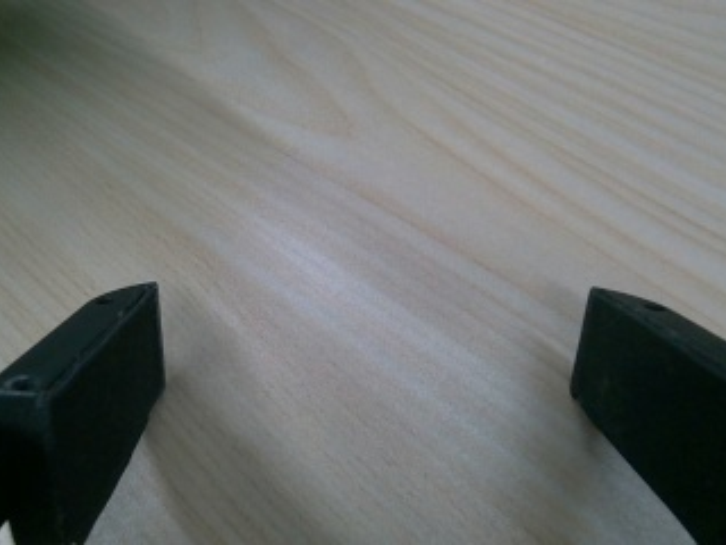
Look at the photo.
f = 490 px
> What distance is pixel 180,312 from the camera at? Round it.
4in.
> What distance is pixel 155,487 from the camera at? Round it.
4in.
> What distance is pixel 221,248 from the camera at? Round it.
4in.
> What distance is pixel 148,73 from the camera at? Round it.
6in.
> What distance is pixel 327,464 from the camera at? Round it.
4in.
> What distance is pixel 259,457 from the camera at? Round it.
4in.
